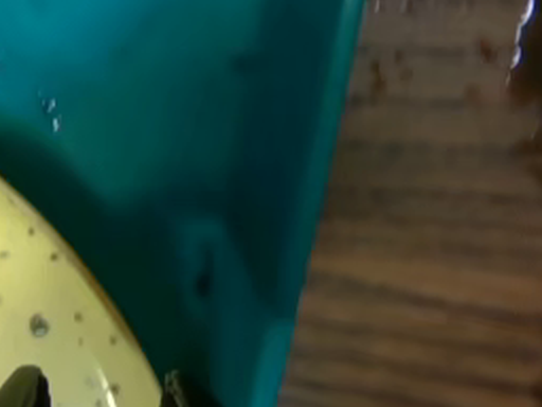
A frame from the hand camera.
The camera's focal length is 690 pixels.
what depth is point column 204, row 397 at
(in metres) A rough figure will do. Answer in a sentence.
In camera coordinates, point column 204, row 397 has a depth of 0.08 metres.
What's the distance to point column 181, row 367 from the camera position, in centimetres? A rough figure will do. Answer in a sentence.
Seen from the camera, point column 181, row 367 lies at a depth of 13 centimetres.
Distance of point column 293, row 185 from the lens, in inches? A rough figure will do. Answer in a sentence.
From the lens, point column 293, row 185 is about 5 inches away.
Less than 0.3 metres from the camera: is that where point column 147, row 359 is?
yep
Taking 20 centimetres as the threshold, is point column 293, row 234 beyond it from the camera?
nope
